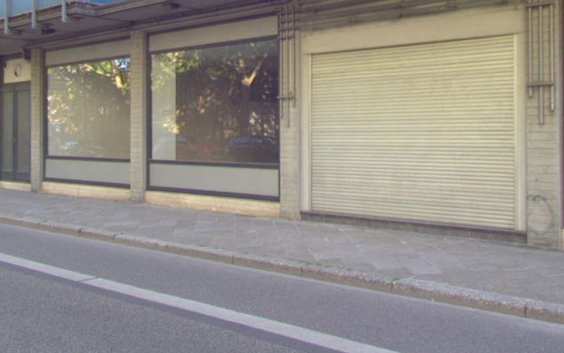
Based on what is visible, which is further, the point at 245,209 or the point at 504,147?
the point at 245,209

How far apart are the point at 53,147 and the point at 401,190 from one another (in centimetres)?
973

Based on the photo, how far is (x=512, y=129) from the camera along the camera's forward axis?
829 cm

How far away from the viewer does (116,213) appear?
39.1 feet

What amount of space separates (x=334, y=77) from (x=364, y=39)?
76 cm

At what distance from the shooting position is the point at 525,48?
8.12 m

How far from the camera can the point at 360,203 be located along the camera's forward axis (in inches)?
388

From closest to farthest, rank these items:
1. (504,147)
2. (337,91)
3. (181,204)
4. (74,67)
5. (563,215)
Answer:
1. (563,215)
2. (504,147)
3. (337,91)
4. (181,204)
5. (74,67)

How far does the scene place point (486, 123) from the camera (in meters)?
8.51

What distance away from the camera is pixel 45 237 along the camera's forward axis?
10.3 metres

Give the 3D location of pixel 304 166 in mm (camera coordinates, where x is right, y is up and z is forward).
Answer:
(357, 158, 10464)

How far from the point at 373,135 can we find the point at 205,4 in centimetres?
384

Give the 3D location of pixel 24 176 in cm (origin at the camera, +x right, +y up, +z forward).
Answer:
(-644, 2, 1631)

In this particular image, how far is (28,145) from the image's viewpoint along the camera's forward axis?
1615 centimetres

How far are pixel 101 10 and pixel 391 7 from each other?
5772 mm

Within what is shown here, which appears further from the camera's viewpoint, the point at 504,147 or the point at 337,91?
the point at 337,91

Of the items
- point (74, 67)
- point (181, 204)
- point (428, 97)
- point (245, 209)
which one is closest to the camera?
point (428, 97)

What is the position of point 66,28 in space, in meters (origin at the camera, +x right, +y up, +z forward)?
(-4.53, 3.01, 13.49)

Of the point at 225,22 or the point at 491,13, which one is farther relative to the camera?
the point at 225,22

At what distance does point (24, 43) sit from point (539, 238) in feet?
41.6

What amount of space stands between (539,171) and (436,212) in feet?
5.01

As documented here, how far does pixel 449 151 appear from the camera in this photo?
8872 millimetres

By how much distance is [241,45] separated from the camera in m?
11.6
